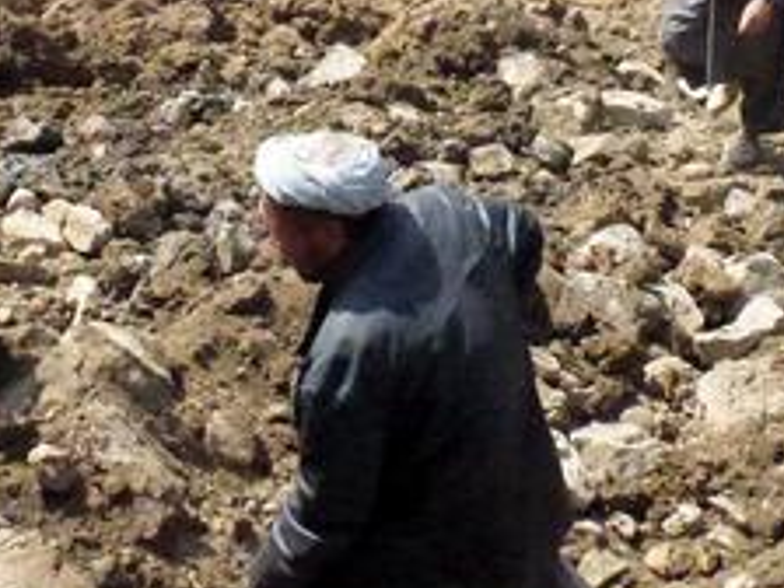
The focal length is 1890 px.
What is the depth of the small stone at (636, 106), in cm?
760.9
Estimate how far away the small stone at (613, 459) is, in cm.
522.7
